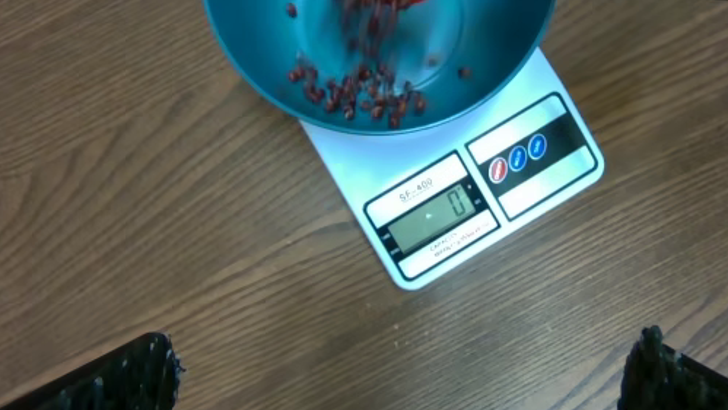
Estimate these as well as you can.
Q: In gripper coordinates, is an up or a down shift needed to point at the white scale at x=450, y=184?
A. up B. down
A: B
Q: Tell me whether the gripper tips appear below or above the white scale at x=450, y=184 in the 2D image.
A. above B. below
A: B
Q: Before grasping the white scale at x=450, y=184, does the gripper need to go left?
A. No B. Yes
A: A
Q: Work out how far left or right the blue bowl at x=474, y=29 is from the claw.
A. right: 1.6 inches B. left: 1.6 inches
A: A
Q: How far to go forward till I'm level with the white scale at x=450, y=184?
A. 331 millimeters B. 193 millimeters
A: B
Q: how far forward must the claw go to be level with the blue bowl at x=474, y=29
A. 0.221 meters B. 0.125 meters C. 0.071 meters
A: A
